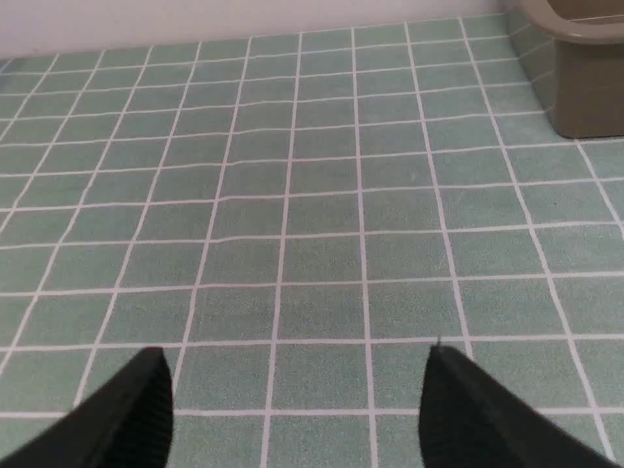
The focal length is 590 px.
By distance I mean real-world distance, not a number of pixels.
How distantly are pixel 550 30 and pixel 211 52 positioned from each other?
33.1 centimetres

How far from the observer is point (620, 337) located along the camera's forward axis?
29.8 cm

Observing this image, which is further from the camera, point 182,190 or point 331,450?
point 182,190

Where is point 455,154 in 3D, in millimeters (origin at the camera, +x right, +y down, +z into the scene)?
(102, -57, 425)

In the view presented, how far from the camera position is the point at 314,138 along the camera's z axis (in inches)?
17.80

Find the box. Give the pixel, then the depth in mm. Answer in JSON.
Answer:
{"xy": [613, 78], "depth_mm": 381}

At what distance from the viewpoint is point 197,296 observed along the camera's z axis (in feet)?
1.11

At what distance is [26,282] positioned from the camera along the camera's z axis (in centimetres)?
35.5

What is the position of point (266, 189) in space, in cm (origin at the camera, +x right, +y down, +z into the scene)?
(-3.2, -3.1, 40.8)

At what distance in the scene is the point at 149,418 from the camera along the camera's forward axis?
0.326ft

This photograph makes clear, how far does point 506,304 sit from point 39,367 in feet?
0.82

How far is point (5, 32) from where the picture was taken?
1.902 feet

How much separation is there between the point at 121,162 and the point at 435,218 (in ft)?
0.79

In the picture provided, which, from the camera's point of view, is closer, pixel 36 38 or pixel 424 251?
pixel 424 251

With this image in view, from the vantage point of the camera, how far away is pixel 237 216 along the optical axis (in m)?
0.39

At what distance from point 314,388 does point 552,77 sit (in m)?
0.26

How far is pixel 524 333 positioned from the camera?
30.2cm

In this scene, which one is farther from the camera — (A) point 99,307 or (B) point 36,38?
(B) point 36,38
